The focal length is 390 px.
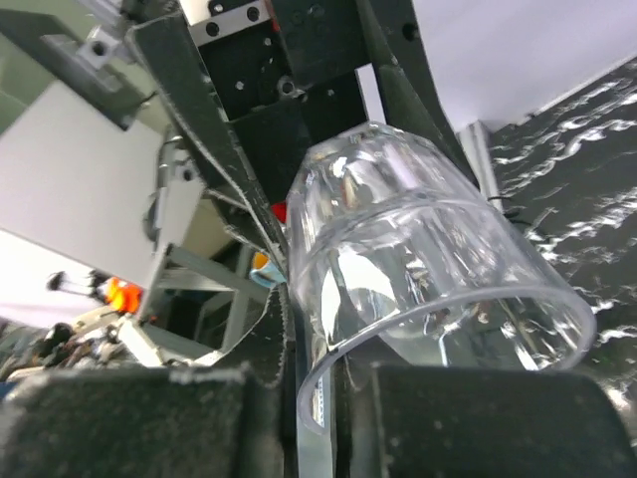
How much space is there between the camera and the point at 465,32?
598 millimetres

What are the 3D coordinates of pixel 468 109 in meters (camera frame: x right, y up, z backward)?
(0.265, 0.244, -0.705)

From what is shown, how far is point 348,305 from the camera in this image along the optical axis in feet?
0.325

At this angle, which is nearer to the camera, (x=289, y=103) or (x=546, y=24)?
(x=289, y=103)

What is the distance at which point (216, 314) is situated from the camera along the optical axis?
9.187 ft

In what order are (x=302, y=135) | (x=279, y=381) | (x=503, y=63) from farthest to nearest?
(x=503, y=63), (x=302, y=135), (x=279, y=381)

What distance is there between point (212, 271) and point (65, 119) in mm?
1172

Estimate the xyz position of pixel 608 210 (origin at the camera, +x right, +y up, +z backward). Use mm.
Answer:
(348, 40, -469)

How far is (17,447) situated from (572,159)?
64.3 centimetres

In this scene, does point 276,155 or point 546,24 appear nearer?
point 276,155

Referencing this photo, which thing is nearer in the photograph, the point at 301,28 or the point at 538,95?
the point at 301,28

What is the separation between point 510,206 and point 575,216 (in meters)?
0.097

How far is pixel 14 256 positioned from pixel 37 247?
0.135m

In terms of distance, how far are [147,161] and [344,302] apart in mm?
2544

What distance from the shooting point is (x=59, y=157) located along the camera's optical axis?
6.767ft

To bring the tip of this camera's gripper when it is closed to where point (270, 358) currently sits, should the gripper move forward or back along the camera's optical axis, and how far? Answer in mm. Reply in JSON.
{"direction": "back", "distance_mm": 69}

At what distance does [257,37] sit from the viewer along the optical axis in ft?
0.612

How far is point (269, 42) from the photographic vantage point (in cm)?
18.9

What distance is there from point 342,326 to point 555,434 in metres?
0.070

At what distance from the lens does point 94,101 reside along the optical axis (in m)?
0.572

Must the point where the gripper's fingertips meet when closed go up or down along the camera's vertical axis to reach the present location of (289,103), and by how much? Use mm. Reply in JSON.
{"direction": "up", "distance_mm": 90}

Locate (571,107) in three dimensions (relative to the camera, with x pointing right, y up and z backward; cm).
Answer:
(37.5, 20.5, -58.0)

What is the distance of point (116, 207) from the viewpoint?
7.102ft

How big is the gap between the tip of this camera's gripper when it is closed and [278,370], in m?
0.077

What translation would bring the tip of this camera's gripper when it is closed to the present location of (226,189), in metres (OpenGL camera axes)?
(-0.044, 0.045, -0.036)

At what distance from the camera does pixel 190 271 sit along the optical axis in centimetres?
241.9

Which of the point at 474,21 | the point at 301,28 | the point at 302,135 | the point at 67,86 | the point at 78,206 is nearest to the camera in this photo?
the point at 301,28
